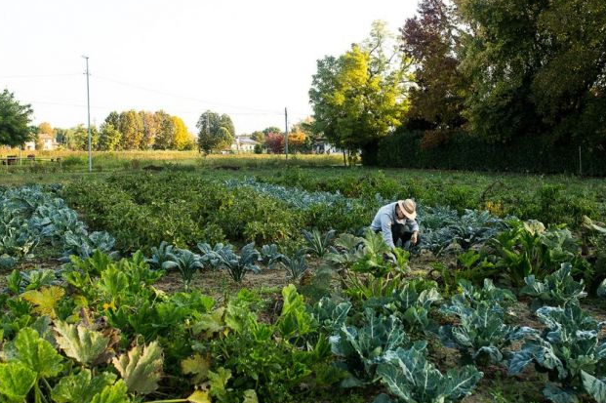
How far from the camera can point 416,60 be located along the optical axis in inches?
1395

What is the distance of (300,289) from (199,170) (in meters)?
27.7

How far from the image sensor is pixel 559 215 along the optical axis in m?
8.45

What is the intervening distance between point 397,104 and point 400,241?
36.0 m

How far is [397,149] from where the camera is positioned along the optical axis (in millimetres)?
37215

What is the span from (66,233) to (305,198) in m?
6.02

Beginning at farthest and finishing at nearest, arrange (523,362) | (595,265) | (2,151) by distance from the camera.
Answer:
(2,151) → (595,265) → (523,362)

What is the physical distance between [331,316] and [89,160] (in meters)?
33.9

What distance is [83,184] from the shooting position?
1523cm

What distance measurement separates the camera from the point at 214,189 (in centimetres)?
1247

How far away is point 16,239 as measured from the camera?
702 centimetres

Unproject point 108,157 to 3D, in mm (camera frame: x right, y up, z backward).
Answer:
(-15106, 3418, -39845)

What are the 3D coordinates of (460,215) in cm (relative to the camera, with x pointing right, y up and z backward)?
(314, -27, -1017)

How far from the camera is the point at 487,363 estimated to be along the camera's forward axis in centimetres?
353

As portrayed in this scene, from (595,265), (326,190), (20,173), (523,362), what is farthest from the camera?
(20,173)

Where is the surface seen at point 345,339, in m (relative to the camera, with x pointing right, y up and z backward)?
(0.26, -0.85, -3.14)

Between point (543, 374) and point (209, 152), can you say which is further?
point (209, 152)

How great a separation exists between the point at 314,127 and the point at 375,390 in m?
41.1

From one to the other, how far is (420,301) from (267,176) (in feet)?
64.1

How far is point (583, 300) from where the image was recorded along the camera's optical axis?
5.08m

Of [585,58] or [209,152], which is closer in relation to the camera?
[585,58]

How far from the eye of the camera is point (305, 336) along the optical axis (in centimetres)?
351

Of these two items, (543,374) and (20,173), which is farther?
(20,173)
